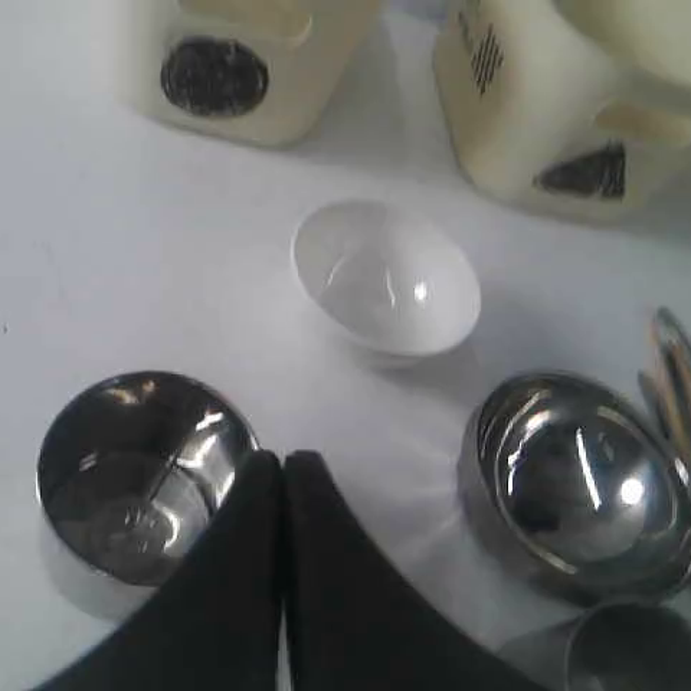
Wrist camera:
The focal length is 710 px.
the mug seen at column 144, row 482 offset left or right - 6 cm left.
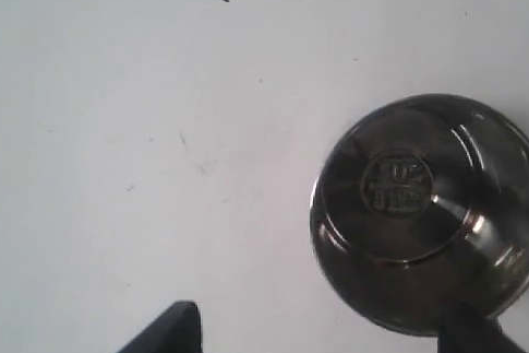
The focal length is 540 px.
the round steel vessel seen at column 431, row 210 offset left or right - 5 cm right.
